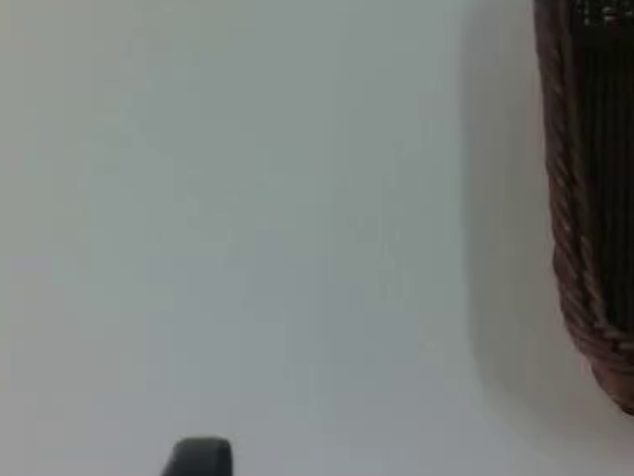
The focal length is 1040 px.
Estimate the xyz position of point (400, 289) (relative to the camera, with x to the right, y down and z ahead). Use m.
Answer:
(0.039, 0.024, 0.491)

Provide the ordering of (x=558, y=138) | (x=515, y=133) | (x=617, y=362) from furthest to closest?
(x=515, y=133) > (x=558, y=138) > (x=617, y=362)

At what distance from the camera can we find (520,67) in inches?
23.36

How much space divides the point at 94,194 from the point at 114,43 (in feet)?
0.387

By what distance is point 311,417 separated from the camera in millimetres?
446

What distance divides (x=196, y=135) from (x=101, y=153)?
5.1cm

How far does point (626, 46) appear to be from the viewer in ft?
1.946

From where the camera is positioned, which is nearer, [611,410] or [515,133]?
[611,410]

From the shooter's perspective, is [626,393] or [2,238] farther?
[2,238]

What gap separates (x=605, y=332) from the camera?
0.416m

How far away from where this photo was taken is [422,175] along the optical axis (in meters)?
0.538

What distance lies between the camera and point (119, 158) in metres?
0.538

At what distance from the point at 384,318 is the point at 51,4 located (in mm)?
295

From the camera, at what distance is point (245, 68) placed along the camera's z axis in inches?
23.10

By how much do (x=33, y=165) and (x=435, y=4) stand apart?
259mm

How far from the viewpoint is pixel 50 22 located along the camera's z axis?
60.7cm

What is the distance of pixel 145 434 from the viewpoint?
17.24 inches

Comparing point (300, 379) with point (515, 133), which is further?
point (515, 133)

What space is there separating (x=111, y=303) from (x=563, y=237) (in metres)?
0.205

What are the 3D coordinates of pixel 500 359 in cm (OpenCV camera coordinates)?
(8.1, 5.4, 46.9)

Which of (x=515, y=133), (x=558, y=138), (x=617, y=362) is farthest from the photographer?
(x=515, y=133)

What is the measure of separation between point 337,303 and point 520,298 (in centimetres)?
8.5

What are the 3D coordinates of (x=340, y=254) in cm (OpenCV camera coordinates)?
(1.1, 0.8, 50.3)
